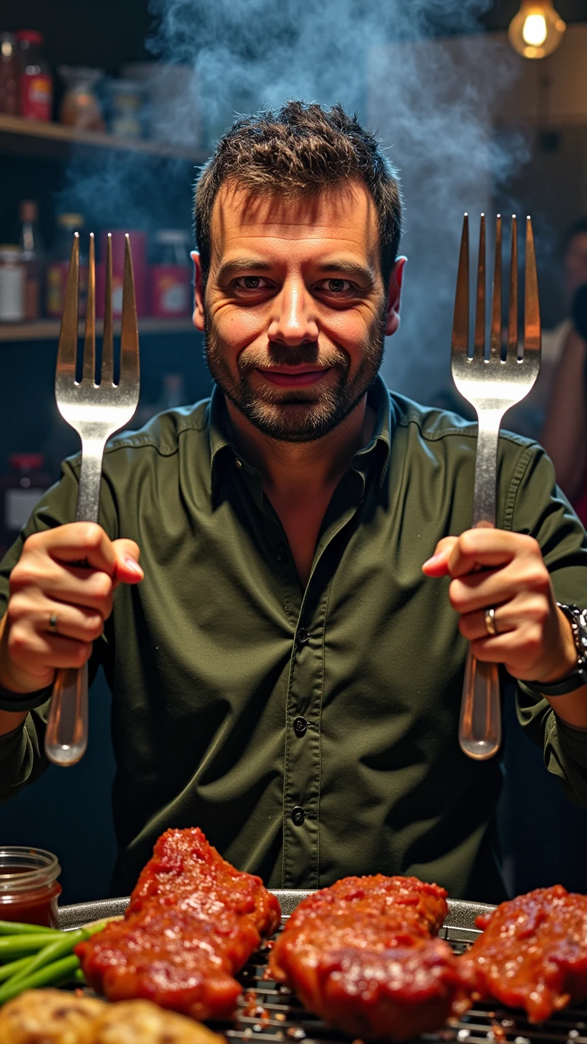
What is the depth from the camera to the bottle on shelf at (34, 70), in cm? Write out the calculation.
Edge pixels: (33, 30), (36, 120)
Physical size across the view ≈ 25.7 cm
Size in pixels = √((36 - 33)² + (120 - 30)²) = 90 px
Focal length ≈ 1080 px
Distance = focal length × physical size / size in pixels = 1080 × 25.7 / 90 = 308.4 cm
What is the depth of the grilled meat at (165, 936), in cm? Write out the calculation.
Edge pixels: (217, 852), (106, 998)
Physical size across the view ≈ 17.0 cm
Size in pixels = √((217 - 106)² + (998 - 852)²) = 183 px
Distance = focal length × physical size / size in pixels = 1080 × 17.0 / 183 = 100.3 cm
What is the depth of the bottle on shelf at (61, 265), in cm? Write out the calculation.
Edge pixels: (64, 212), (60, 317)
Physical size across the view ≈ 32.2 cm
Size in pixels = √((64 - 60)² + (317 - 212)²) = 105 px
Distance = focal length × physical size / size in pixels = 1080 × 32.2 / 105 = 331.2 cm
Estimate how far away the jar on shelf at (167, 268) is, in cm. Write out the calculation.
Edge pixels: (170, 229), (170, 318)
Physical size across the view ≈ 31.4 cm
Size in pixels = 318 - 229 = 89 px
Distance = focal length × physical size / size in pixels = 1080 × 31.4 / 89 = 381.0 cm
